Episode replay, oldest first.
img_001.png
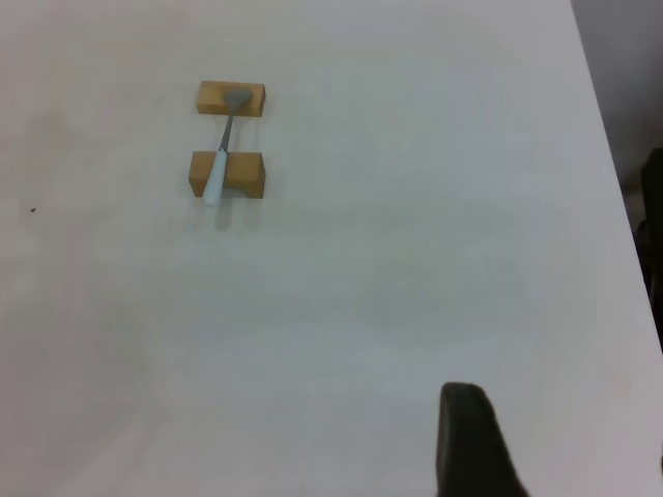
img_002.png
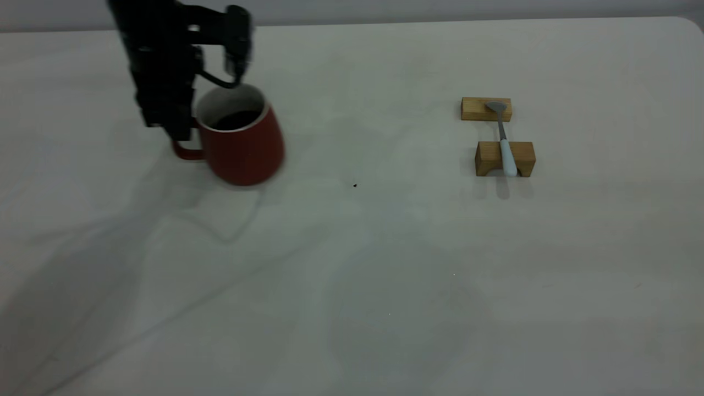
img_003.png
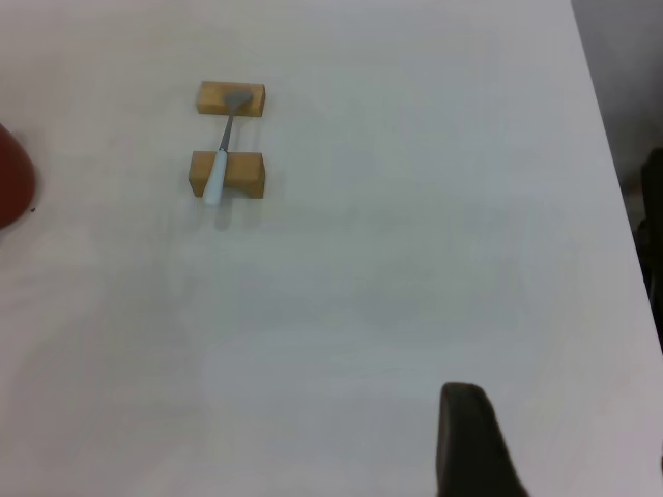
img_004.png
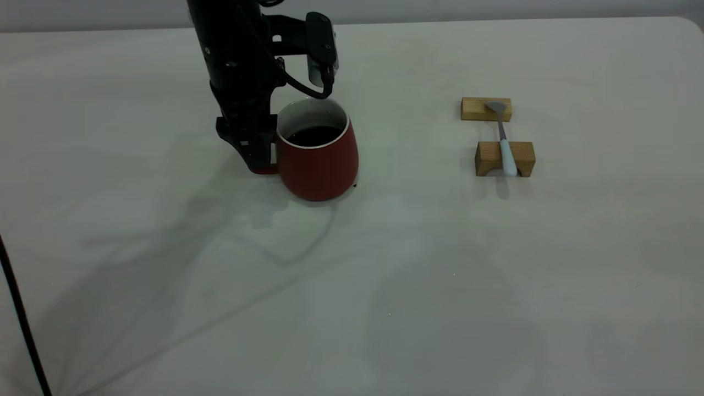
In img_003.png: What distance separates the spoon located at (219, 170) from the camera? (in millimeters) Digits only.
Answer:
529
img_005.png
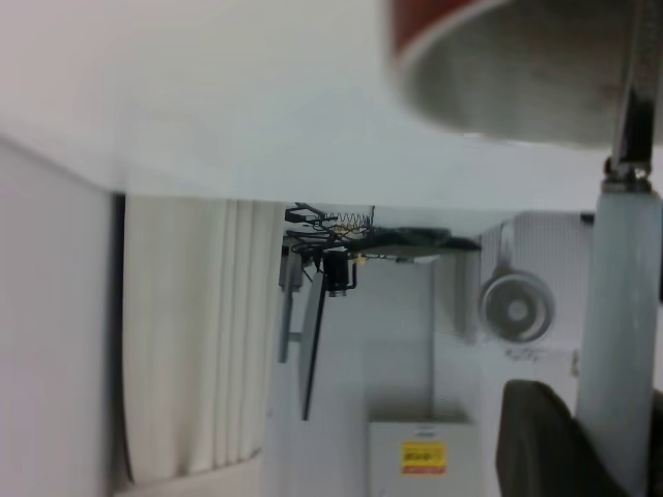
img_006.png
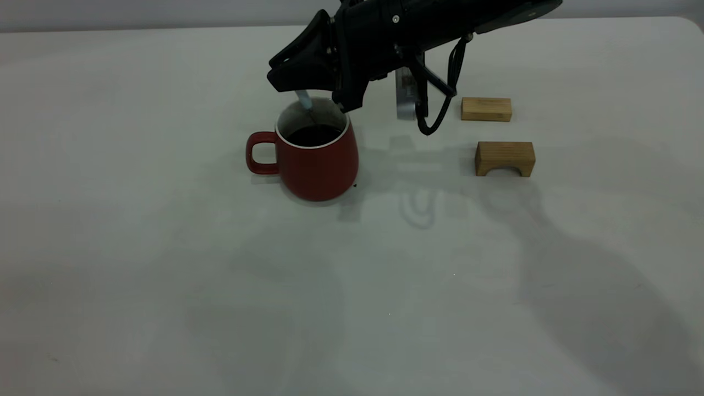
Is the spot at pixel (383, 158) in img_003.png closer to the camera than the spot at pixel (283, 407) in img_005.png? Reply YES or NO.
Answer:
YES.
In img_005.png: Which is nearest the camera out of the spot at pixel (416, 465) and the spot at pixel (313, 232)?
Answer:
spot at pixel (313, 232)
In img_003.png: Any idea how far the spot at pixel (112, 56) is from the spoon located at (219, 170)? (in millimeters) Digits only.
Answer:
206
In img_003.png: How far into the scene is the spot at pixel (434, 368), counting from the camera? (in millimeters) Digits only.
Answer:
481
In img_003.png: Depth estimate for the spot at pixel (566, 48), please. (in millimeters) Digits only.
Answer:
638
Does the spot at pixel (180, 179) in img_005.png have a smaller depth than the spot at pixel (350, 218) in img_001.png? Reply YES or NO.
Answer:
NO.
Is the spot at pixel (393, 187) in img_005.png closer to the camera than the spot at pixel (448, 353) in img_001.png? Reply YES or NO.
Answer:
NO.
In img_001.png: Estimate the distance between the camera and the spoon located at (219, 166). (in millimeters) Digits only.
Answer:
532
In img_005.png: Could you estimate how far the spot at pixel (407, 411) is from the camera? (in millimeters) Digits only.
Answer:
2638
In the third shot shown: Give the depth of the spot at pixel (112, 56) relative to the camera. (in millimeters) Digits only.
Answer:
634
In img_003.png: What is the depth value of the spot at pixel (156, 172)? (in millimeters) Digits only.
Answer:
568
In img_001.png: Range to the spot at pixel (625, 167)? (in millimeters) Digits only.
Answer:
1233
